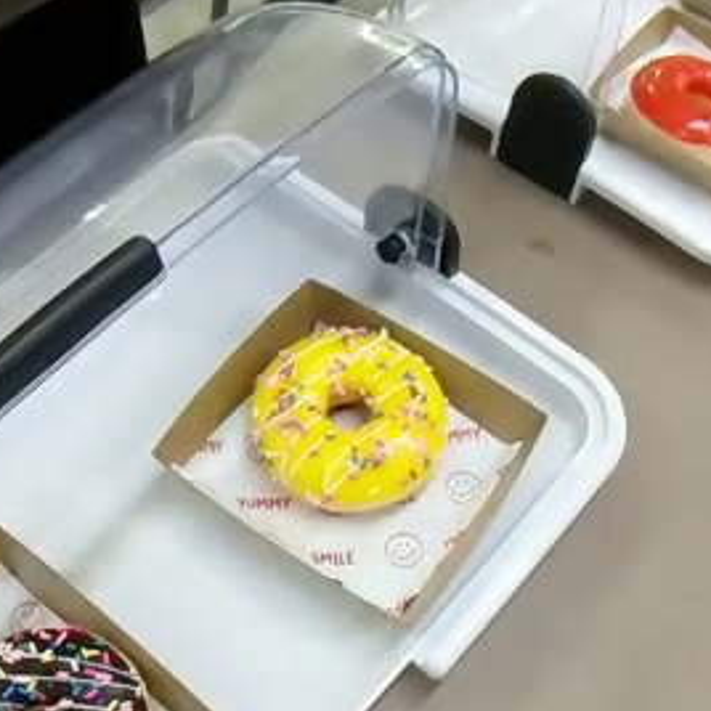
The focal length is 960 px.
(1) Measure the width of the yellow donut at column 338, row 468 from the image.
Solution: 9.1 cm.
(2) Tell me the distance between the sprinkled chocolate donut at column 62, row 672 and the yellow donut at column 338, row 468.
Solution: 15.2 cm.
